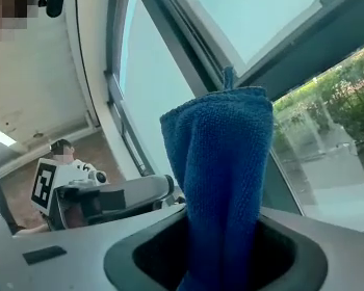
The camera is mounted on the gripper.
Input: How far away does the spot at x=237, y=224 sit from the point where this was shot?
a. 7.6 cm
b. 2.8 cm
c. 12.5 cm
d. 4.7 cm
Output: a.
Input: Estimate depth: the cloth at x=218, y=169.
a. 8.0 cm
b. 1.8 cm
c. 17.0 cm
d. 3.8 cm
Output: a.
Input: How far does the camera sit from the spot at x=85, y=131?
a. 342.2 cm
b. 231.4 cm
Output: a.
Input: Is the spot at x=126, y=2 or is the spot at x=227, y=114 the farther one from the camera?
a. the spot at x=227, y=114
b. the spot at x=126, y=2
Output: b.
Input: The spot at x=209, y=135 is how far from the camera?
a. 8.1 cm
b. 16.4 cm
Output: a.
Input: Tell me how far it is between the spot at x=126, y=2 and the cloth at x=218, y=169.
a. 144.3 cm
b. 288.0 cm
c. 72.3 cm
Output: a.
